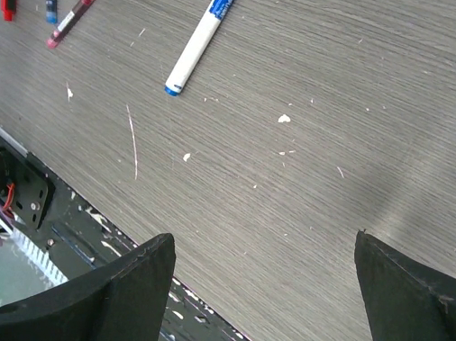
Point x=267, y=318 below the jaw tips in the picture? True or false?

true

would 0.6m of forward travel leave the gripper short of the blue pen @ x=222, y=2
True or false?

false

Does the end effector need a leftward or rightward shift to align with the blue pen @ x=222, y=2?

left

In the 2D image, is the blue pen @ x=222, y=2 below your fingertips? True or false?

false

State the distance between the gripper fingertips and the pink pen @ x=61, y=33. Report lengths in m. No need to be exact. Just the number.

0.41

